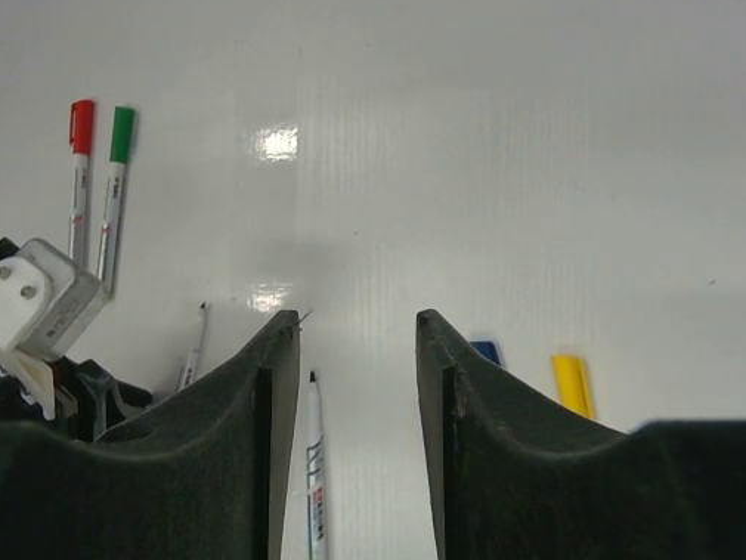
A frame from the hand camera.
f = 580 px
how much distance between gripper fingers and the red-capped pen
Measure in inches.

14.6

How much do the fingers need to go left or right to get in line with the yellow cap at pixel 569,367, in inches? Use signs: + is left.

-4.1

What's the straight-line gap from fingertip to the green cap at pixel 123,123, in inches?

13.2

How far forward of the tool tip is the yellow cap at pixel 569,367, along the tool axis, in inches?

2.3

